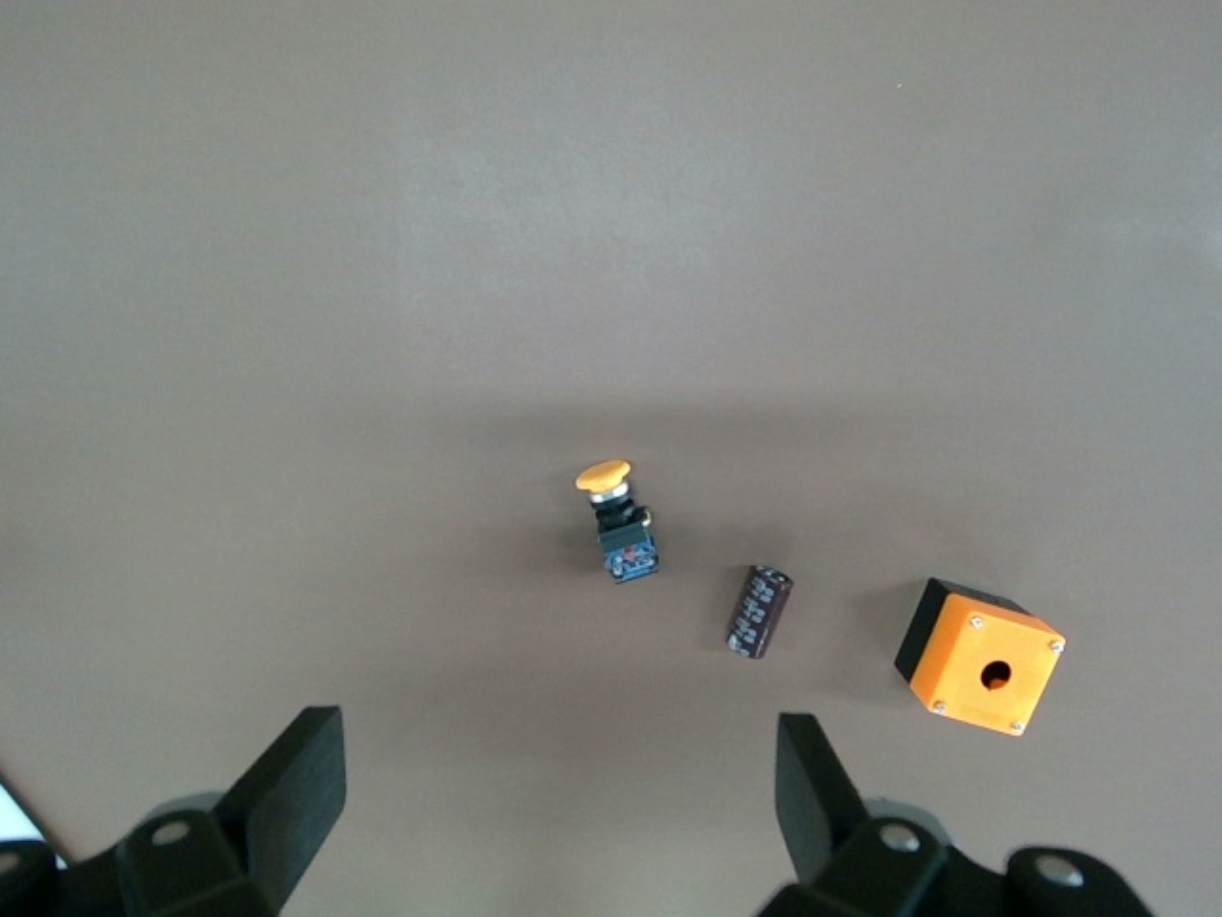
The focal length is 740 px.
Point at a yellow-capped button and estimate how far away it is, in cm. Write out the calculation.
Location: (604, 476)
Endpoints: (575, 484), (629, 471)
Size in the image = √((629 − 575)² + (484 − 471)²) = 56 px
Actual size ≈ 3.9 cm
Distance from the camera = focal length × actual size ÷ size in the image = 740 × 3.9 ÷ 56 = 51.5 cm
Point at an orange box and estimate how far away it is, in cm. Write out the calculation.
Location: (978, 658)
Endpoints: (952, 718), (1003, 598)
Size in the image = √((1003 − 952)² + (718 − 598)²) = 130 px
Actual size ≈ 9.3 cm
Distance from the camera = focal length × actual size ÷ size in the image = 740 × 9.3 ÷ 130 = 52.9 cm
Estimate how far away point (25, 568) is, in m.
0.539
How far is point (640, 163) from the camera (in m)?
0.481
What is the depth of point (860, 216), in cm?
48.9
